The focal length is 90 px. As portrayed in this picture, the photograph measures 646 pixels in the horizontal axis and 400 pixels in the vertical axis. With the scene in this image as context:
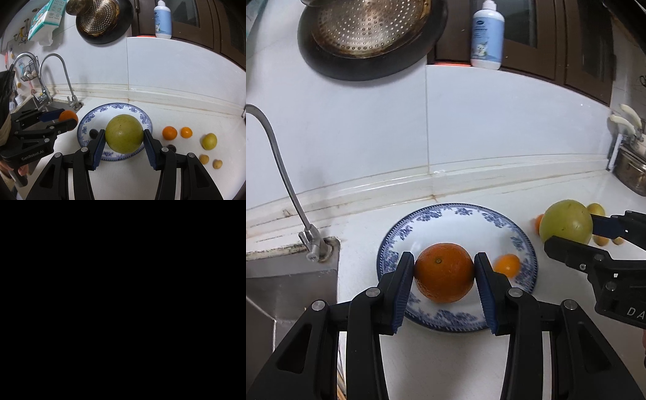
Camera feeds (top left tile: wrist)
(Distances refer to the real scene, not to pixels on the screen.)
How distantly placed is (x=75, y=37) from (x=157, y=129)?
461mm

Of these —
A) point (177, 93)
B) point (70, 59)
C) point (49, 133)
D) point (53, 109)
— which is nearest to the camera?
point (49, 133)

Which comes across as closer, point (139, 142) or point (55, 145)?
point (139, 142)

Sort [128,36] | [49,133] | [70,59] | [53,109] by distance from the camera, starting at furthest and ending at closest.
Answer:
1. [53,109]
2. [70,59]
3. [128,36]
4. [49,133]

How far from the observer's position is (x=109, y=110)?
326 mm

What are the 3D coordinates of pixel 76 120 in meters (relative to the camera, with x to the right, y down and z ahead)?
(-0.081, 0.026, 0.143)

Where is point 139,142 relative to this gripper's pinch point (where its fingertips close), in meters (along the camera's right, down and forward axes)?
(0.016, 0.007, -0.027)

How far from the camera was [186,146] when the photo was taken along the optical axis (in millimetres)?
193

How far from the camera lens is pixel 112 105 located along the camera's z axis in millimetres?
340

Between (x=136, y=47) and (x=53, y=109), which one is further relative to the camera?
(x=53, y=109)

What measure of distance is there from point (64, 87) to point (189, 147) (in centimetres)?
61.8

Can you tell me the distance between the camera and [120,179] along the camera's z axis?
0.15 m

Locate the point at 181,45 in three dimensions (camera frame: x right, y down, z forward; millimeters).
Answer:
(179, -190, 213)

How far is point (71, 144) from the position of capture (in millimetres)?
218

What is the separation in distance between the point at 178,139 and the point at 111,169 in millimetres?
187

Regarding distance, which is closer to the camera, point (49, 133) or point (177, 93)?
point (49, 133)

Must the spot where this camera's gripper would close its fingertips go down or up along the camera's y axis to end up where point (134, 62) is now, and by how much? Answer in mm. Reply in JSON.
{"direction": "up", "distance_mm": 182}

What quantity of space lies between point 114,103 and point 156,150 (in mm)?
281

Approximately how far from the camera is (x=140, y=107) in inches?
13.40

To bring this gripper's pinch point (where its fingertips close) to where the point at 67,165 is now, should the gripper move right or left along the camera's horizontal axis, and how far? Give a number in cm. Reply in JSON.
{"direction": "left", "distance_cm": 5.0}

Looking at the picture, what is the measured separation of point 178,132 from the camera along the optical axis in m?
0.23

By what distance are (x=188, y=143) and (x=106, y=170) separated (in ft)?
0.71

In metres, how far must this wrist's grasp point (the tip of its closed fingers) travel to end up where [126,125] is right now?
0.03

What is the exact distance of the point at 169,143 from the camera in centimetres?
21.1

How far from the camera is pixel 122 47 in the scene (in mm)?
276

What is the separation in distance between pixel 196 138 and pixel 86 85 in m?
0.48

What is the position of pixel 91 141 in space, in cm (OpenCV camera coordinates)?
(-3.4, 3.7, 8.9)
